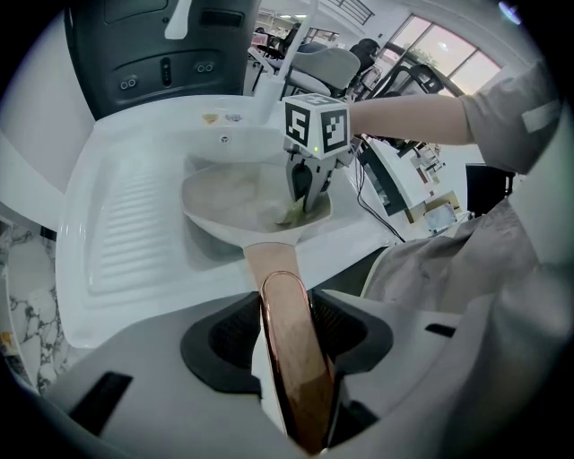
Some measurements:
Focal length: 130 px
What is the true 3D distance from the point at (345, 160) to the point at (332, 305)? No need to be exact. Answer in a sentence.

The actual distance between the point at (345, 160) and the point at (332, 305) is close to 21 centimetres.

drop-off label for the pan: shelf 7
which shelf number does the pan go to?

The pan goes to shelf 7.

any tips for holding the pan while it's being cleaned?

Grip the handle firmly, keep it level

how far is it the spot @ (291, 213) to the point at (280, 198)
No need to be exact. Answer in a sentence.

Between the spot @ (291, 213) and the point at (280, 198), the distance is 9 centimetres.

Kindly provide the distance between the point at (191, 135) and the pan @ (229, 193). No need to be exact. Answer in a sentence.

The distance from the point at (191, 135) to the pan @ (229, 193) is 16 centimetres.

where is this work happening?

At a white sink in an office-like room

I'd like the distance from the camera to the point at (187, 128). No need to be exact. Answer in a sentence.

The point at (187, 128) has a depth from the camera of 22 centimetres.

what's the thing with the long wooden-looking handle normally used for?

It's a pan, normally used for cooking food on a stove.

